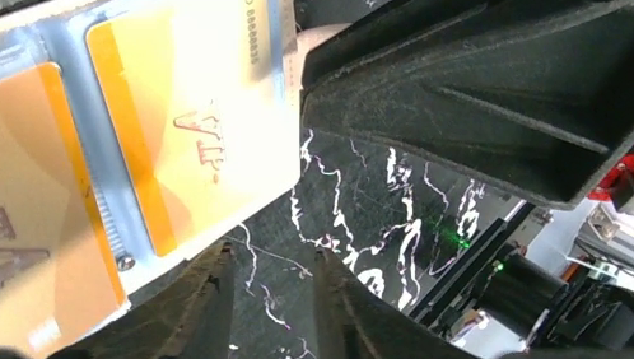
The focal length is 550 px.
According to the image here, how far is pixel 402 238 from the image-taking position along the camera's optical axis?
13.74 inches

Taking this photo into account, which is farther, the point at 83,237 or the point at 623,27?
the point at 83,237

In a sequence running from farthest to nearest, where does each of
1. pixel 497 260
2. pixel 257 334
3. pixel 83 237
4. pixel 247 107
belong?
pixel 497 260, pixel 257 334, pixel 247 107, pixel 83 237

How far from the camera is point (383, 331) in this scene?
0.085 meters

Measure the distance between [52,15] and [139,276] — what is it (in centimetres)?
9.1

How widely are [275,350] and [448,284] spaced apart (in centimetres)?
21.1

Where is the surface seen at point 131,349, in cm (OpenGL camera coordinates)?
(-2.6, -2.3, -7.4)

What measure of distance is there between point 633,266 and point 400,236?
0.576 m

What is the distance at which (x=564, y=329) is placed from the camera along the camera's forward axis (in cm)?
45.1

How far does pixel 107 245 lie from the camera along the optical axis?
16.0 centimetres

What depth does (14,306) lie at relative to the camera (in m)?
0.143

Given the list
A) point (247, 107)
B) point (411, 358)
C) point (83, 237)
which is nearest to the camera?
point (411, 358)

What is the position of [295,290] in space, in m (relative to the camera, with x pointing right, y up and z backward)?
(-0.011, -0.057, -0.280)

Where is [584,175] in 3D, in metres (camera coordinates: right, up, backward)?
(0.072, 0.001, -0.153)

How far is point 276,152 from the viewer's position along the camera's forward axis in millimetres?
204

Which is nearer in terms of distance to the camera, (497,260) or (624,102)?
(624,102)

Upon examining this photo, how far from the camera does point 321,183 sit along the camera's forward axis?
0.818 ft

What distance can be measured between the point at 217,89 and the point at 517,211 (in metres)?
0.411

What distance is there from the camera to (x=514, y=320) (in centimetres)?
48.0

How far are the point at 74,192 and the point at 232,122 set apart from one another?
55 mm

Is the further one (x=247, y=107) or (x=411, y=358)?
(x=247, y=107)

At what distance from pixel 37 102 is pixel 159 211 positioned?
0.188 ft

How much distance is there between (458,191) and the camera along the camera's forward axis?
379mm
